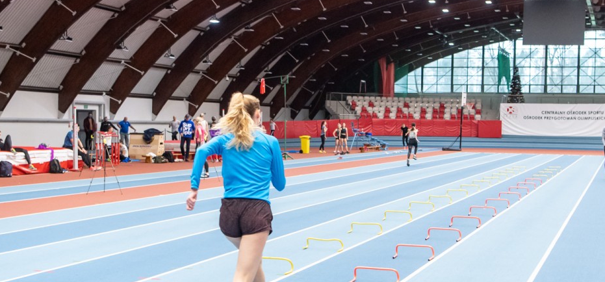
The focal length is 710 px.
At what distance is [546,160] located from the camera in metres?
30.9

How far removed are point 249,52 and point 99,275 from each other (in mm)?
31091

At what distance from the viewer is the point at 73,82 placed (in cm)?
3003

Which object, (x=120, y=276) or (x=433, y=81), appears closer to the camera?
(x=120, y=276)

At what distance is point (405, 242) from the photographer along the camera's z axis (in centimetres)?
935

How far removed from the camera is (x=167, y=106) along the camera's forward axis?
37757 millimetres

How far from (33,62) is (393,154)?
53.5ft

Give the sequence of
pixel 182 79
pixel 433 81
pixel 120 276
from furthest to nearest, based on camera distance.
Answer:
pixel 433 81, pixel 182 79, pixel 120 276

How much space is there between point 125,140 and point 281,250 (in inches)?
857

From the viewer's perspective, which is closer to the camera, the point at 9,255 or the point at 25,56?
the point at 9,255

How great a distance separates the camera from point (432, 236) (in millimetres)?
9745

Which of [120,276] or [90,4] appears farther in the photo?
[90,4]

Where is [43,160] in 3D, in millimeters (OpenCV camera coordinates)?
(-7848, 617, 22355)

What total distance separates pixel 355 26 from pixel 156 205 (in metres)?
30.1

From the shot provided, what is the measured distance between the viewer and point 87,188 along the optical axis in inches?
680

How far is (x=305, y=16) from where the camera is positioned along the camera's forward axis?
3524cm

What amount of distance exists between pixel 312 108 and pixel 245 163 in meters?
47.4

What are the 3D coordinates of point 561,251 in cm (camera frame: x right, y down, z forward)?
(317, 136, 850)

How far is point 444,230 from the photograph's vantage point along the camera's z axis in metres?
10.4

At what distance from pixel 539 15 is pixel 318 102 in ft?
72.0

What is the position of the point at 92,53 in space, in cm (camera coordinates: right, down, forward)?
(-833, -347, 2933)

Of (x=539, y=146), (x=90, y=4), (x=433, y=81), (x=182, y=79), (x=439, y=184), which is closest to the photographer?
(x=439, y=184)

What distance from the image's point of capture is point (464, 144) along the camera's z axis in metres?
43.5
